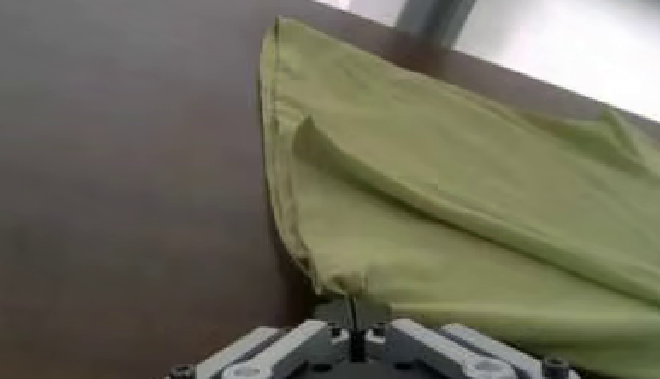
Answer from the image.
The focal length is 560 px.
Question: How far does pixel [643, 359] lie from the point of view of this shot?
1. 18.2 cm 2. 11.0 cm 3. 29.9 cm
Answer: 3

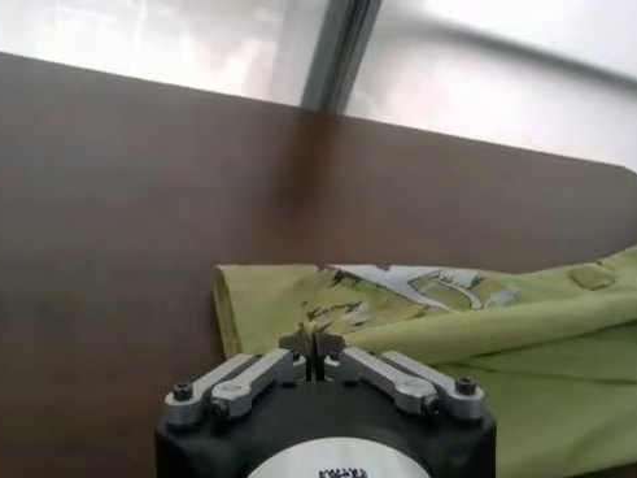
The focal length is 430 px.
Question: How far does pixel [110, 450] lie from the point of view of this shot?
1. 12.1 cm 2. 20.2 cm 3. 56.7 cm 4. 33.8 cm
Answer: 2

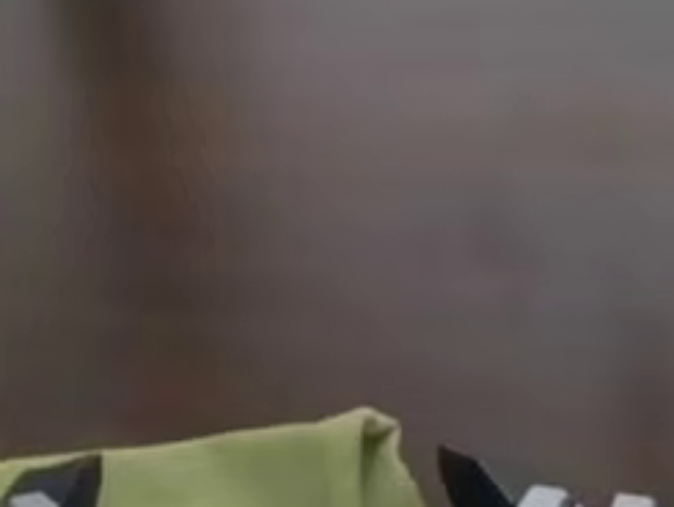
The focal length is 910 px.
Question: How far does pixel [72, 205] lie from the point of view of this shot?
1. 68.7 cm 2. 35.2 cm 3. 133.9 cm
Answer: 2

